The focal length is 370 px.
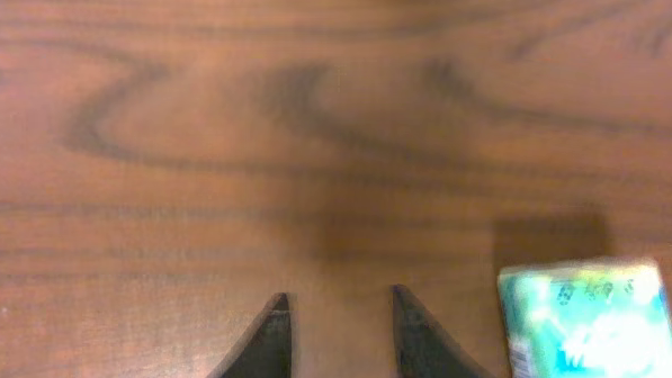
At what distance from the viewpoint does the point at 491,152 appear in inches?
6.94

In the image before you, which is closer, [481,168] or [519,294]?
[519,294]

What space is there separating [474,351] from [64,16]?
9.75 inches

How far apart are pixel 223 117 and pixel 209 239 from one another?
5.6 centimetres

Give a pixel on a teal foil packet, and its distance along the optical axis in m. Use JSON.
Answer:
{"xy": [589, 323], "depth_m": 0.136}

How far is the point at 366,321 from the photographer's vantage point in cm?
16.0

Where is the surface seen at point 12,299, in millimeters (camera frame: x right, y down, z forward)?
(-137, 47, 151)

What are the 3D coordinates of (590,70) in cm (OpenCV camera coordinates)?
(13.1, -6.1, 18.7)

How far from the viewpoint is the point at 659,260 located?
174mm

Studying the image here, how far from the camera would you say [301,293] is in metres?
0.160

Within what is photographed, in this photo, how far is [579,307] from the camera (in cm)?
13.7

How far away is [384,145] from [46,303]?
0.163 m

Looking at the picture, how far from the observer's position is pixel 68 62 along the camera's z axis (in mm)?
169

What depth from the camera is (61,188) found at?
0.525ft

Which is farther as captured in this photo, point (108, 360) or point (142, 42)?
point (142, 42)

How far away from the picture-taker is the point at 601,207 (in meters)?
0.176

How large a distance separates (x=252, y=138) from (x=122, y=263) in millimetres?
79
